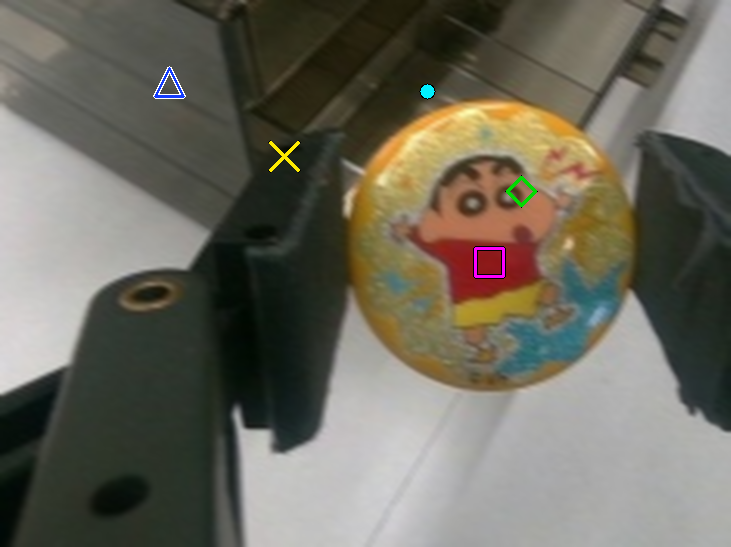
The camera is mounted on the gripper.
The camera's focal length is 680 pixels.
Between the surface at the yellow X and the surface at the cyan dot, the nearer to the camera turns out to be the surface at the yellow X.
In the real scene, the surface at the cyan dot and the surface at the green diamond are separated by 176 mm, point to point.
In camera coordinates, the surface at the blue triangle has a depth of 171 mm.
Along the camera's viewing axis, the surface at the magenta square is 90 mm out.
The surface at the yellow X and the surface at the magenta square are 35 mm apart.
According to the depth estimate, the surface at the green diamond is 90 mm from the camera.
